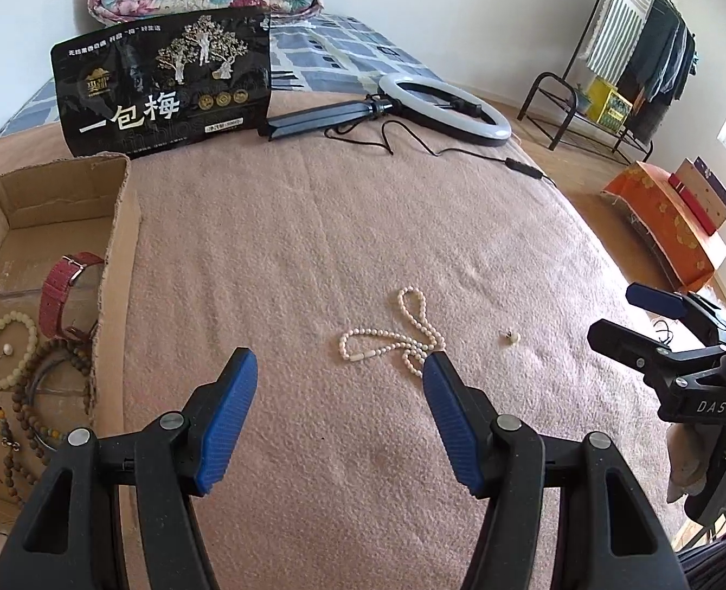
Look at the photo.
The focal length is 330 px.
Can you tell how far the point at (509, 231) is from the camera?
about 34.8 cm
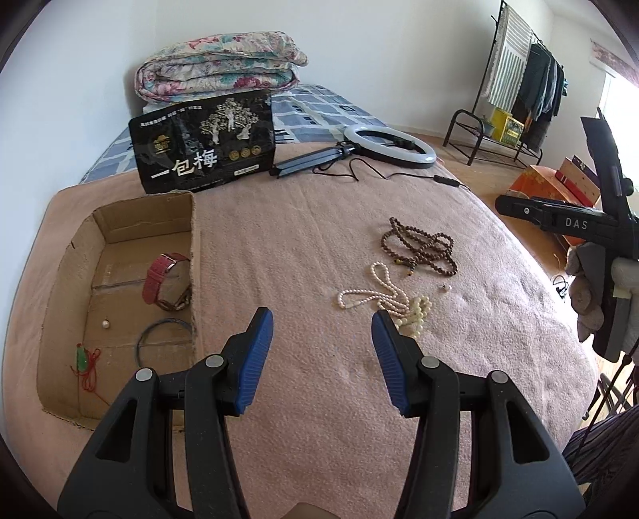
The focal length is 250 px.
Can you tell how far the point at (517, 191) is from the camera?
about 125.1 cm
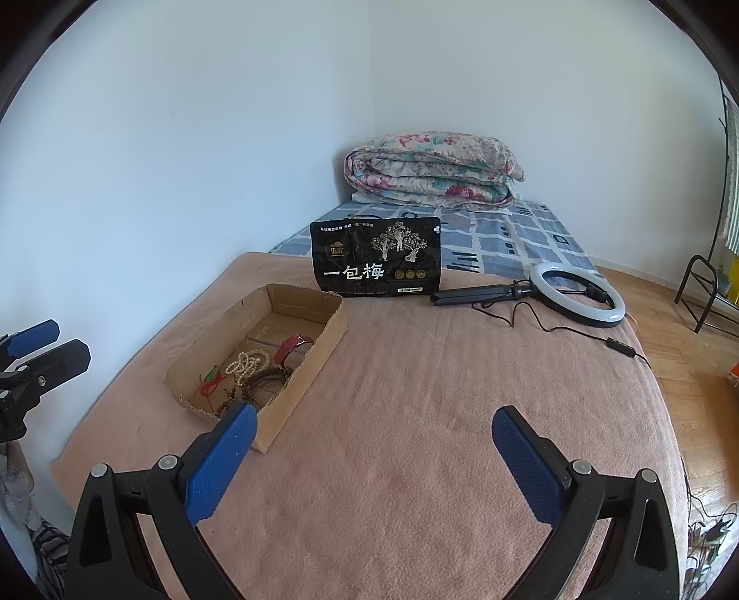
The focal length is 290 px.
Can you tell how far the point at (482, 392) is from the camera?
about 35.1 cm
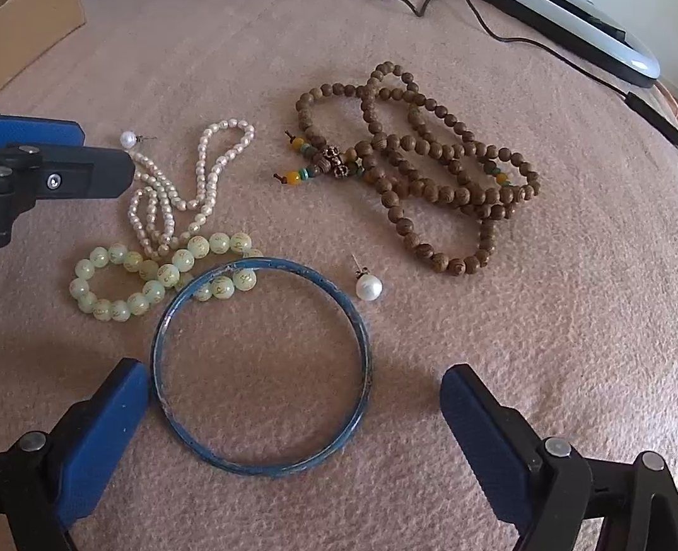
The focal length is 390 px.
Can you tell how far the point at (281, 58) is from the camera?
about 20.3 cm
